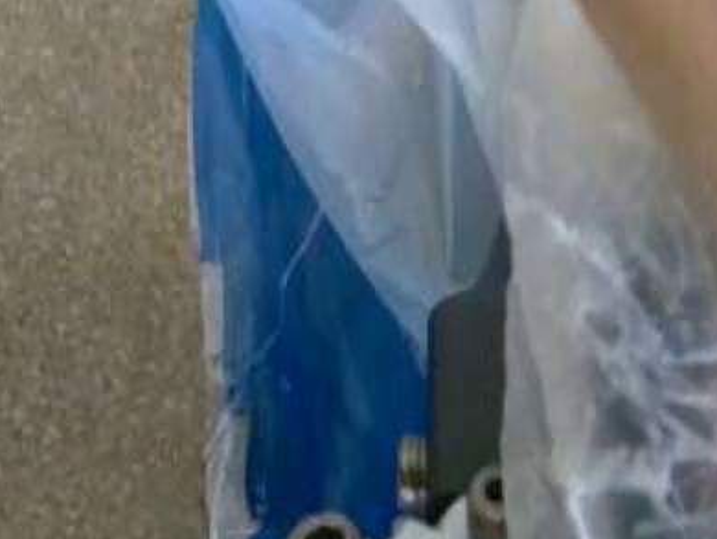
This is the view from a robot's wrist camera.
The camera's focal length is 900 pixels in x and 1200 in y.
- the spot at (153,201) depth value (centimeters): 30.2
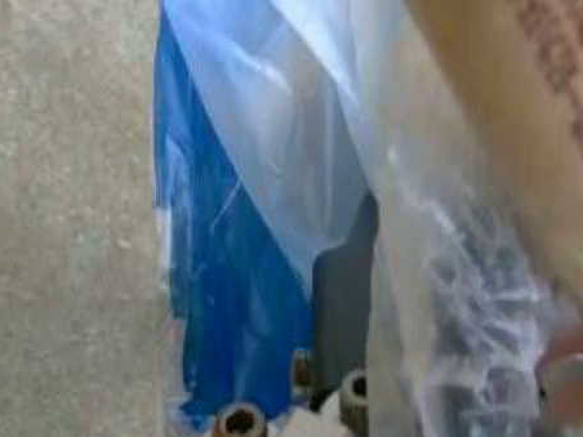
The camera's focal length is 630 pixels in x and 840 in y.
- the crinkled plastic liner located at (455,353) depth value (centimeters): 8.8
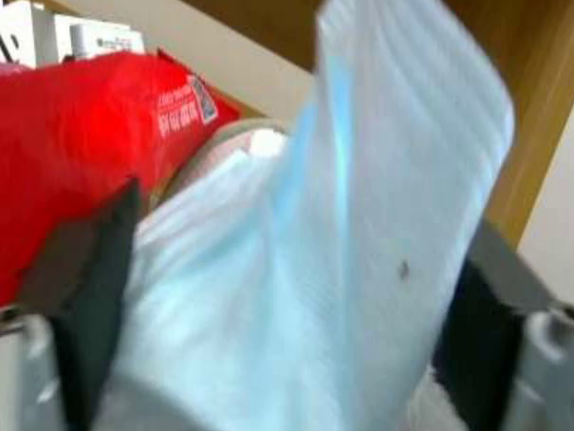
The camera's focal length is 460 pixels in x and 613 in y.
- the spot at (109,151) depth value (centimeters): 14.3
